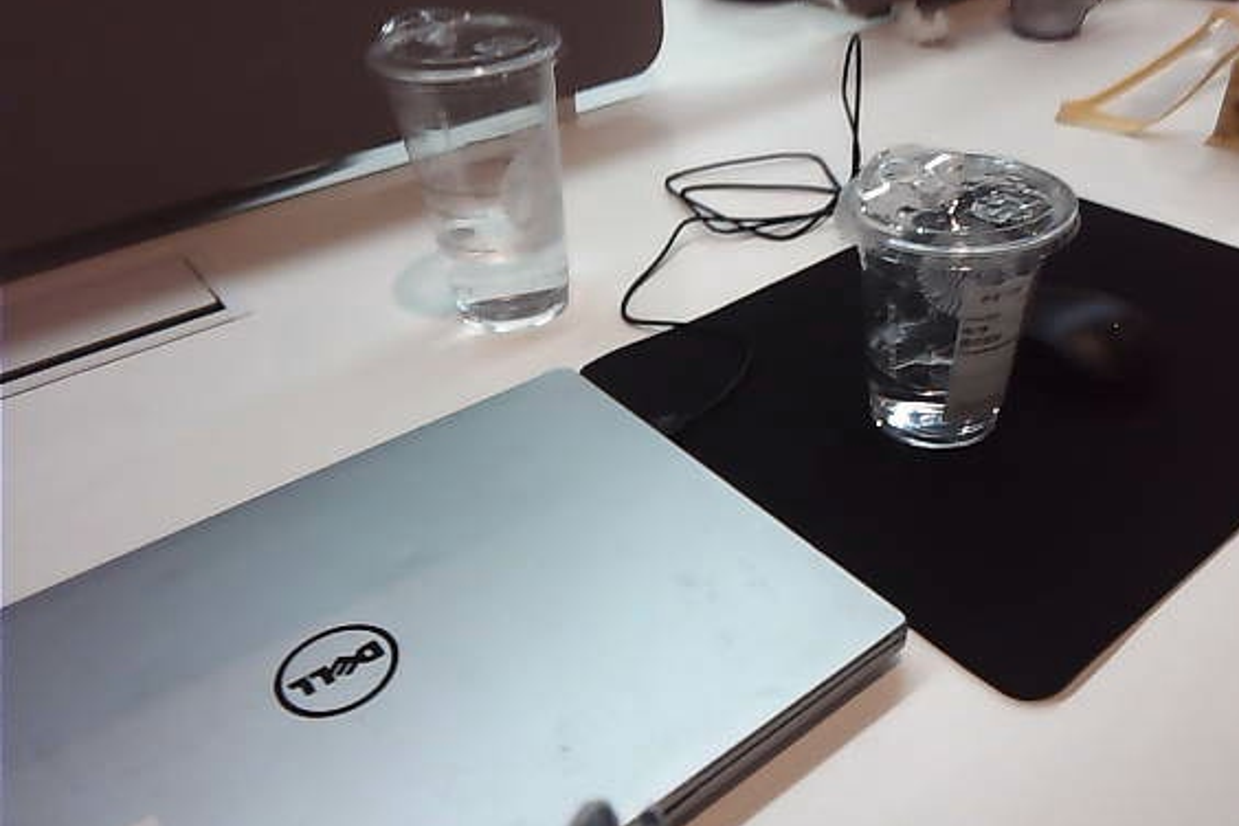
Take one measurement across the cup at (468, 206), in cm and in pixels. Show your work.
Real size ≈ 16.2 cm
Edges: (462, 12), (473, 326)
Apparent size = √((473 − 462)² + (326 − 12)²) = 314 px
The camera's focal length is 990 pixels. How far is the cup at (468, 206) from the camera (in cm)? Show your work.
Distance from the camera = focal length × real size / apparent size = 990 × 16.2 / 314 = 51.1 cm
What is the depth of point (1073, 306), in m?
0.487
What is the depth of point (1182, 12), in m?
1.003
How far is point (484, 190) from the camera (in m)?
0.505
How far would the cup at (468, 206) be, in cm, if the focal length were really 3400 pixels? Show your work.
Distance from the camera = focal length × real size / apparent size = 3400 × 16.2 / 314 = 175.4 cm
